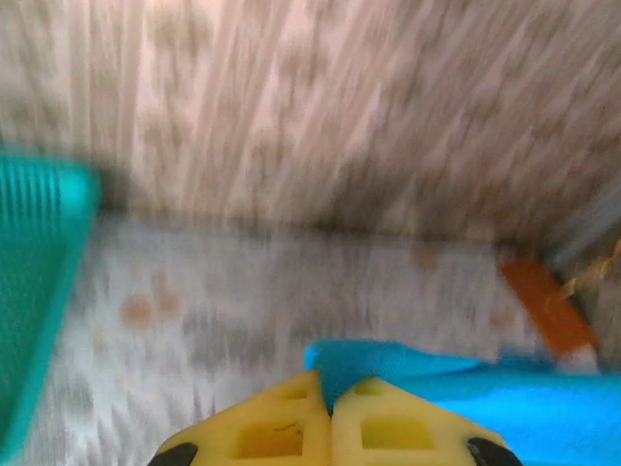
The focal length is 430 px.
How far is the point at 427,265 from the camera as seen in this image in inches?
31.82

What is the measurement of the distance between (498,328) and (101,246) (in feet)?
2.20

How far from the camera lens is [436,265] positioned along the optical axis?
0.82m

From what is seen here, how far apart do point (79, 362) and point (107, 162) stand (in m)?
0.25

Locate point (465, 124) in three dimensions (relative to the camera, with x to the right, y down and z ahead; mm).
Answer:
(231, -162, 635)

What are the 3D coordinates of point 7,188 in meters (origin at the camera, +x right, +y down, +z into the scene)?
(-0.366, -0.054, 0.528)

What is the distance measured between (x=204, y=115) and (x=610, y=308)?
857mm

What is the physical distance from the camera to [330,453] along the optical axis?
6.1cm

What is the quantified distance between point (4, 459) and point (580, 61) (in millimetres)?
777

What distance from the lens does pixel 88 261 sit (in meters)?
0.58

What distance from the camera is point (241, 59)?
49.4cm

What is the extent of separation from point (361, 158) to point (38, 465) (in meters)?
0.53

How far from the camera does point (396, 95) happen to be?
0.57m

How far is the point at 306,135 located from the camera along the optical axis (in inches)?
23.51

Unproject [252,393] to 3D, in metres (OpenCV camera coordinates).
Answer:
(-0.072, 0.202, 0.542)

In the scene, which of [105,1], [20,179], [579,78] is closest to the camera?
[105,1]

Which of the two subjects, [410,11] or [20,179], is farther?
[20,179]

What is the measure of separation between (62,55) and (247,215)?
33.1 centimetres

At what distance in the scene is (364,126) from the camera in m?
0.60

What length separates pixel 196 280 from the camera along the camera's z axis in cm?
61.5

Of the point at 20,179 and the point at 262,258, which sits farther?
the point at 262,258

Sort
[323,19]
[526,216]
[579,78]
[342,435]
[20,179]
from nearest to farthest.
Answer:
1. [342,435]
2. [323,19]
3. [20,179]
4. [579,78]
5. [526,216]

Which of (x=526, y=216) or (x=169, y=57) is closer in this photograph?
(x=169, y=57)
